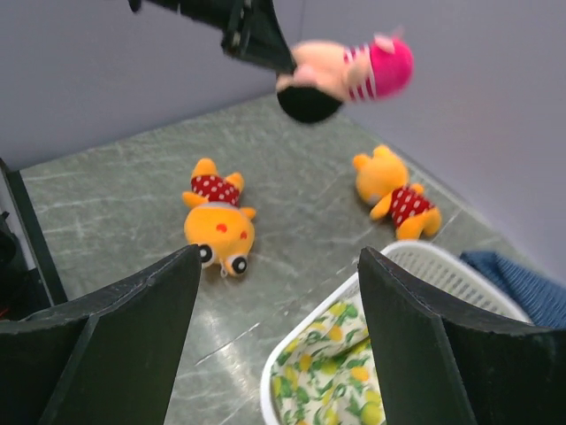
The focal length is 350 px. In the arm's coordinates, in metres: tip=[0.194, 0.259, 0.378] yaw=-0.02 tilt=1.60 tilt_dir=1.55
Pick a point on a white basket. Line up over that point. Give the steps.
White basket: pixel (427, 261)
Where the gripper would land: (261, 408)
Gap right in the image ≈ 0.245 m
Gap up in the image ≈ 0.214 m
Image right, in the arm's axes = (cos(yaw), sin(yaw)) = (cos(-0.02), sin(-0.02)) = (1.000, -0.020)
Image up, in the arm's axes = (-sin(yaw), cos(yaw)) = (0.020, 1.000)
Move = gap right · image right + gap up · image up = 0.245 · (1.000, -0.020) + 0.214 · (0.020, 1.000) = (0.249, 0.209) m
Target = tip + move = (0.194, 0.259) + (0.249, 0.209) = (0.443, 0.468) m
Distance to move = √(0.249² + 0.209²) = 0.325 m
Lined up before the move (within 0.02 m)? 0.325 ≥ 0.02, so no
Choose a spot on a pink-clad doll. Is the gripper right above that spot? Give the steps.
Pink-clad doll: pixel (334, 74)
Where the gripper would land: (261, 408)
Gap right in the image ≈ 0.067 m
Gap up in the image ≈ 0.324 m
Image right, in the arm's axes = (cos(yaw), sin(yaw)) = (cos(-0.02), sin(-0.02)) = (1.000, -0.020)
Image up, in the arm's axes = (-sin(yaw), cos(yaw)) = (0.020, 1.000)
Move = gap right · image right + gap up · image up = 0.067 · (1.000, -0.020) + 0.324 · (0.020, 1.000) = (0.073, 0.323) m
Target = tip + move = (0.194, 0.259) + (0.073, 0.323) = (0.267, 0.582) m
Distance to move = √(0.073² + 0.323²) = 0.331 m
Lined up (within 0.02 m)? 0.331 ≥ 0.02, so no
